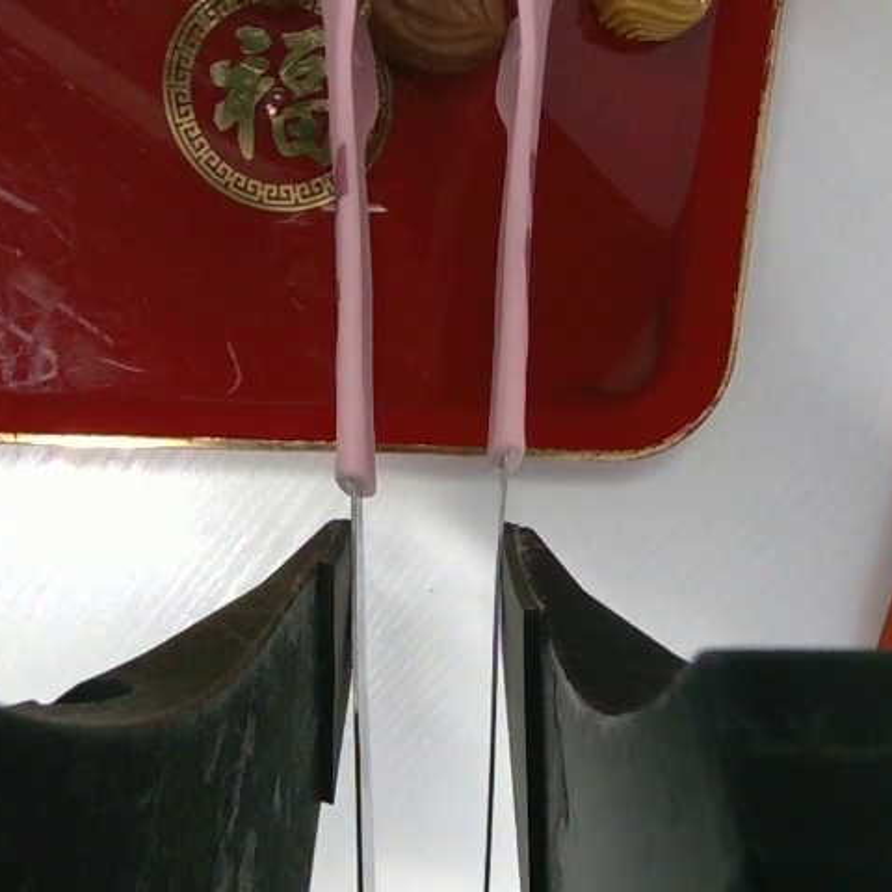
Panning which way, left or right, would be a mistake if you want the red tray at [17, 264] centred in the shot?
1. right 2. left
1
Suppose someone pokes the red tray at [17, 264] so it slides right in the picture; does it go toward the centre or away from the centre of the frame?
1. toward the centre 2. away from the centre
1
